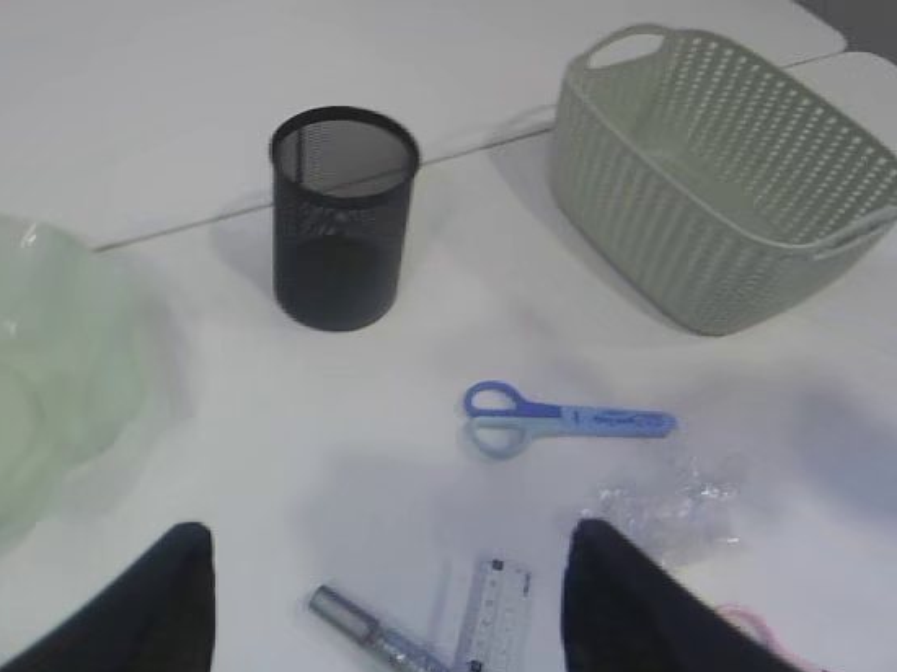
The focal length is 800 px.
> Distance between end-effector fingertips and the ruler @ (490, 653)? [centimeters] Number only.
26.8
